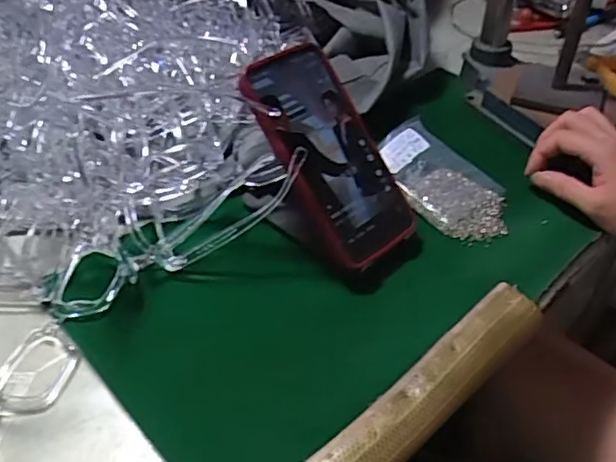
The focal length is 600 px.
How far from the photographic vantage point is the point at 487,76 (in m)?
0.633

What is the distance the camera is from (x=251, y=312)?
44.0cm

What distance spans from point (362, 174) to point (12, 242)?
295 millimetres

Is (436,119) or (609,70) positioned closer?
(436,119)

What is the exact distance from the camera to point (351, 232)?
44.2cm

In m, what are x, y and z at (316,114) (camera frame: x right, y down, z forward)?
(0.006, -0.088, 0.449)

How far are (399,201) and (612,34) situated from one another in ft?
1.571

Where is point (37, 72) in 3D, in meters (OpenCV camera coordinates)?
(-0.251, -0.147, 0.553)

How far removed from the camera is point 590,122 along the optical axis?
504mm

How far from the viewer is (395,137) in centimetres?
53.9

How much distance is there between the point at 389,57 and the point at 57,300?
1.329 ft

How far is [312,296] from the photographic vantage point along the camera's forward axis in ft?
1.471

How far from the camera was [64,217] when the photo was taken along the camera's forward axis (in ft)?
1.497

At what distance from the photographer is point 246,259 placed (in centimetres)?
47.3

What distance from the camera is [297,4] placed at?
0.736m

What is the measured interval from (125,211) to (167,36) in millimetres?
268

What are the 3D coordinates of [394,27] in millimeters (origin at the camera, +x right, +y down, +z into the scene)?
(93, -219, 642)

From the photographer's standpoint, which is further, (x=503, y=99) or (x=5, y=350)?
(x=503, y=99)

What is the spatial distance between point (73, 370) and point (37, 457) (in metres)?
0.060

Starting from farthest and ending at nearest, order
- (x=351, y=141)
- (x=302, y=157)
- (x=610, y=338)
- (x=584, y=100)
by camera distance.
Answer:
(x=610, y=338)
(x=584, y=100)
(x=351, y=141)
(x=302, y=157)

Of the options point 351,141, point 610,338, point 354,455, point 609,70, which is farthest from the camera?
point 610,338

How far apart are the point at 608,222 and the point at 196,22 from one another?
1.504 feet

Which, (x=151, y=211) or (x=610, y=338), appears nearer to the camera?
(x=151, y=211)
